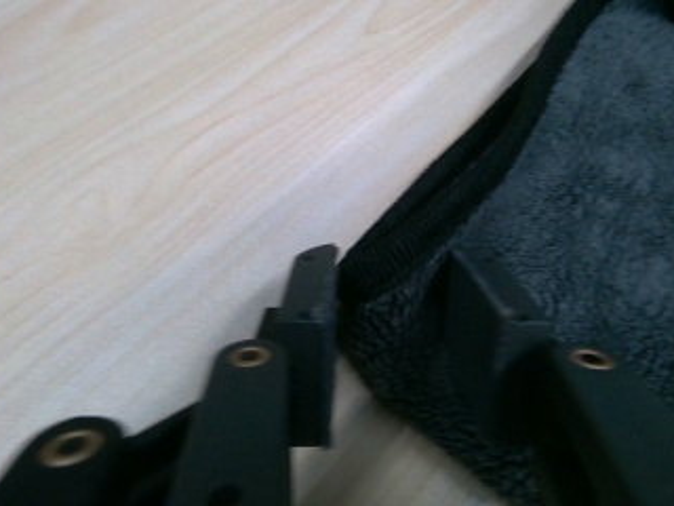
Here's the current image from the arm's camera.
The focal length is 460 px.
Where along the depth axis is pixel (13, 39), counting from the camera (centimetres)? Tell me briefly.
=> From the lens, pixel (13, 39) is about 15.3 centimetres away.
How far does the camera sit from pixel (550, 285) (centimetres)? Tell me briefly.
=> The depth of pixel (550, 285) is 9.4 centimetres.
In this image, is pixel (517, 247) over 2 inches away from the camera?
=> yes
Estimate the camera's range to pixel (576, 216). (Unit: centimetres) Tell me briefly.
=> In camera coordinates, pixel (576, 216) has a depth of 10.4 centimetres.
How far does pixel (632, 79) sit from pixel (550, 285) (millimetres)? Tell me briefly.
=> The vector from pixel (550, 285) to pixel (632, 79) has a length of 89 millimetres.
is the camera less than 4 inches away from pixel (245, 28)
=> no
